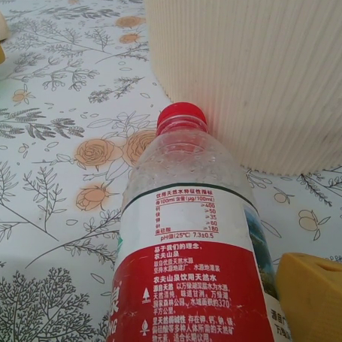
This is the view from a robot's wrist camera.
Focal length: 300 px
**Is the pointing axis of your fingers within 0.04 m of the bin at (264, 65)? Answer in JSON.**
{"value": false}

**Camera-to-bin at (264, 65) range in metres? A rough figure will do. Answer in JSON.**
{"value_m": 0.14}

